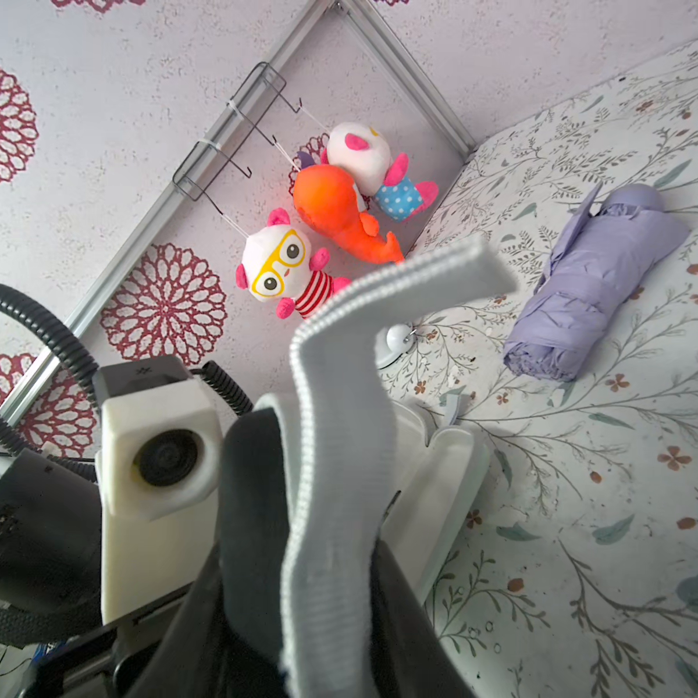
object width the lilac umbrella: 6.4 cm
